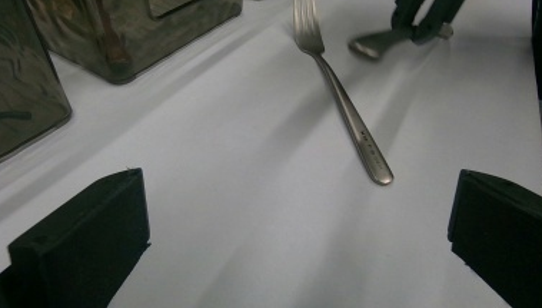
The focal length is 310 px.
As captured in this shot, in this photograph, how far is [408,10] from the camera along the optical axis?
0.203 metres

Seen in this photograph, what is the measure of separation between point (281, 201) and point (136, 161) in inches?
3.17

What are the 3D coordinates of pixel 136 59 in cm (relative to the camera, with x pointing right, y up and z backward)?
(-8.8, 6.2, -20.4)

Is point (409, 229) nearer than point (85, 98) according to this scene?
Yes

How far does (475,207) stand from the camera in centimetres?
7.3

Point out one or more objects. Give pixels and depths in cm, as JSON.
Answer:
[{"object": "steel fork", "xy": [342, 100], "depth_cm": 21.6}]

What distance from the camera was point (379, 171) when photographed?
179 mm

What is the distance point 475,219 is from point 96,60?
214 millimetres

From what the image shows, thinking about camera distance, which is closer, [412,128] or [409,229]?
[409,229]

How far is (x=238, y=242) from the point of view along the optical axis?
143 mm

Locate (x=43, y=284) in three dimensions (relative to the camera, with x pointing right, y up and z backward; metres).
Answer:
(-0.040, -0.023, -0.054)

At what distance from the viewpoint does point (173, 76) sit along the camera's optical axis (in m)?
0.218

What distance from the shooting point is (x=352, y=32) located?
29.5 centimetres

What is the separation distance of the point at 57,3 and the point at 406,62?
0.258m

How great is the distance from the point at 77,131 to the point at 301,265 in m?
0.143

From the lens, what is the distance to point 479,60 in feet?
0.949

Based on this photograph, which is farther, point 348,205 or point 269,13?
point 269,13

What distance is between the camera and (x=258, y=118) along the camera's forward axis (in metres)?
0.201
